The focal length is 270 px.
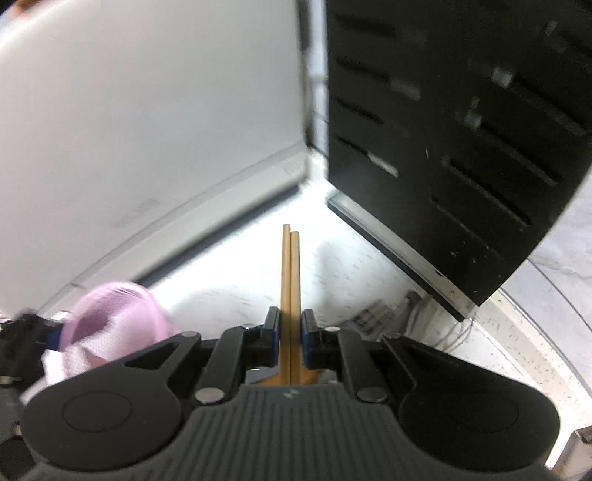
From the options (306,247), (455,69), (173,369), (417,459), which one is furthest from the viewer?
(306,247)

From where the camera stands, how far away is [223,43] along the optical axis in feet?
0.51

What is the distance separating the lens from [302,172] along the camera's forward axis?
310 mm

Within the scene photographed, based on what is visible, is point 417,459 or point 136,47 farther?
point 136,47

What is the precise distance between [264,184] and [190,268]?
0.384 feet

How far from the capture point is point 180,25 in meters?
0.13

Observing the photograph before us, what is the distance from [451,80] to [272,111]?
170 mm

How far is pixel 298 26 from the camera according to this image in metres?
0.18

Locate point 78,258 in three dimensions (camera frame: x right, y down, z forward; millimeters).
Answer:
(-187, 8, 189)

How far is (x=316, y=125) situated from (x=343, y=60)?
5.79 inches

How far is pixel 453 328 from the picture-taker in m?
0.21

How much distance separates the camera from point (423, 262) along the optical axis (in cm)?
19.3

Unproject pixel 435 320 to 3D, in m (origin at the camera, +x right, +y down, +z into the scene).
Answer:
(0.130, 0.065, 0.220)

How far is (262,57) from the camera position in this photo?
182 mm

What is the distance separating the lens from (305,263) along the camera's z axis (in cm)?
26.7

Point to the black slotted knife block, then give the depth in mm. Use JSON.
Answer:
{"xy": [463, 140], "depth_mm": 106}

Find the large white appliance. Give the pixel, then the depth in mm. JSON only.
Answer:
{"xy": [148, 122], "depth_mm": 164}

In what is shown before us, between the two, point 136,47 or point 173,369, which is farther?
point 136,47

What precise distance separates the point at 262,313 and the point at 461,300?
0.546 feet
